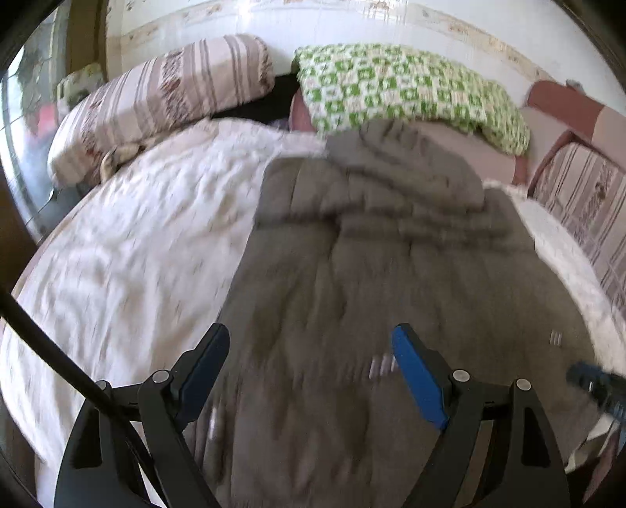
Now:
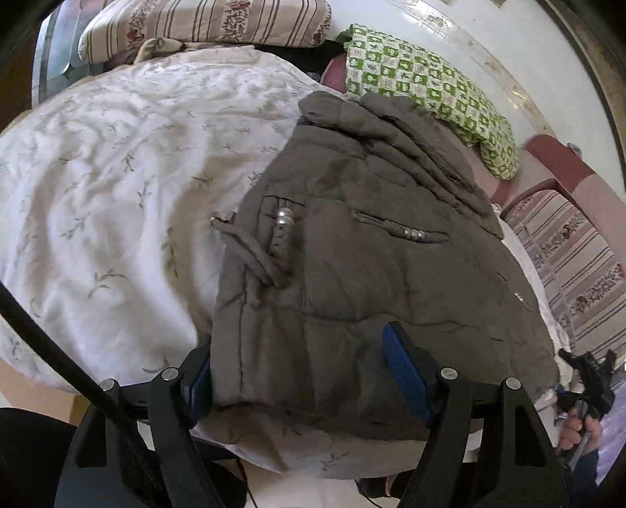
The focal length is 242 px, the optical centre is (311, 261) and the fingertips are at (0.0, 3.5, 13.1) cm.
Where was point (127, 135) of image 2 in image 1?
[98, 319]
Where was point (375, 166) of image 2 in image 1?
[341, 265]
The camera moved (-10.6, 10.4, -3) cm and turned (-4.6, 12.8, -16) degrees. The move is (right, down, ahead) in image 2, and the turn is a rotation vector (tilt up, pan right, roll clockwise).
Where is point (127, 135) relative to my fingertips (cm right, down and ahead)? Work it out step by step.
Match in image 1: (98, 319)
Lens distortion: too large to triangulate
Depth by eye ≈ 16.3 cm
Right of the camera ≈ -18.4 cm
Down from the camera ≈ -12.6 cm
Offset = (right, down, depth) - fingertips = (-18.4, -12.6, 16.3) - (0.0, 3.5, 13.1) = (-18.4, -16.1, 3.2) cm
If I closed now, would that point be between the fingertips? no
